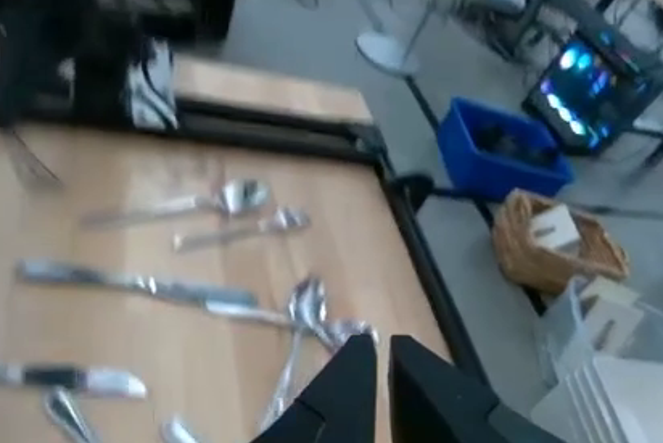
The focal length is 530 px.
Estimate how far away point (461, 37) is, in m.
3.725
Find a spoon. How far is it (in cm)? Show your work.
Location: (240, 197)
Endpoints: (111, 226), (270, 190)
Size in the image = √((270 − 111)² + (226 − 190)²) = 163 px
True size ≈ 18.8 cm
Depth = focal length × true size / size in the image = 530 × 18.8 / 163 = 61.1 cm
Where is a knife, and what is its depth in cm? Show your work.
Location: (36, 269)
Endpoints: (16, 268), (255, 299)
Size in the image = √((255 − 16)² + (299 − 268)²) = 241 px
True size ≈ 21.7 cm
Depth = focal length × true size / size in the image = 530 × 21.7 / 241 = 47.7 cm
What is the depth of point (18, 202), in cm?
50.9
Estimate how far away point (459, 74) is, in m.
3.301
